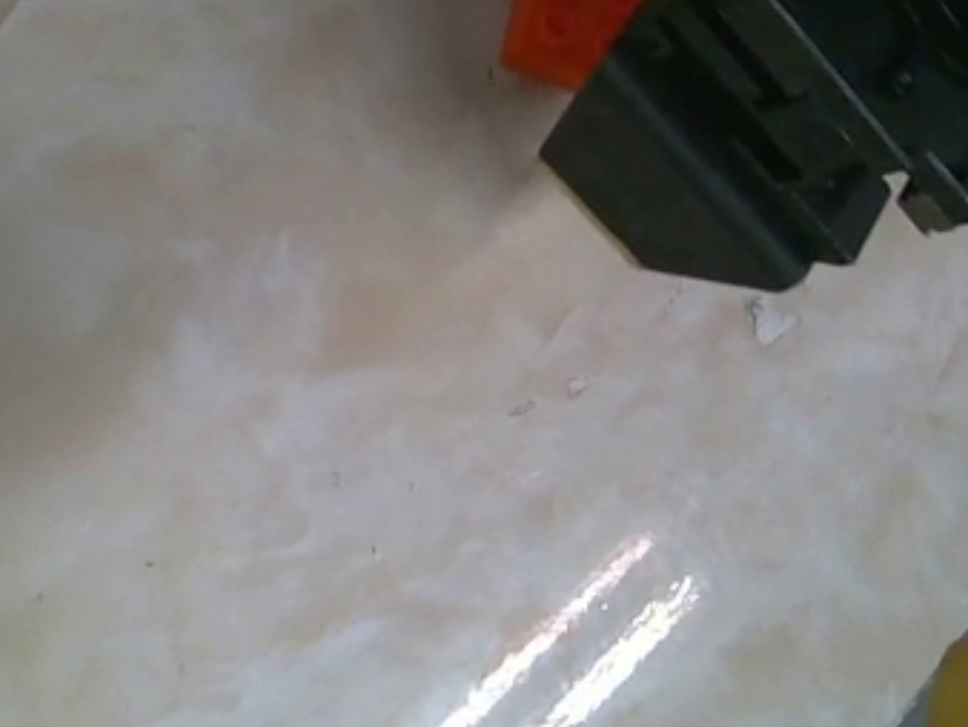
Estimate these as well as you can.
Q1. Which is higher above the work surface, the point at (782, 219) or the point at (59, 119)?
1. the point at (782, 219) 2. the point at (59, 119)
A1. 1.

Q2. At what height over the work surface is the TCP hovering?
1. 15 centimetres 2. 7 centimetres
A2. 1.

